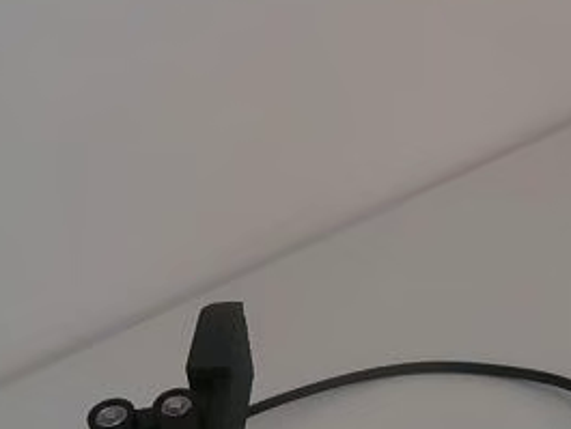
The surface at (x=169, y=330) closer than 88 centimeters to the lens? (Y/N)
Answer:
Y
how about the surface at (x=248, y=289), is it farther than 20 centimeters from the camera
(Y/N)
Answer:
Y
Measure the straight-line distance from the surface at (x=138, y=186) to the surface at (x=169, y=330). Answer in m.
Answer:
about 0.079 meters
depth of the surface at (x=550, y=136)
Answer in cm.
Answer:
about 54.6 centimeters
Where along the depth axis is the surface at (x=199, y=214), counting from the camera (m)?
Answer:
about 0.468 meters
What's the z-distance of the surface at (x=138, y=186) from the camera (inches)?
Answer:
about 17.6 inches
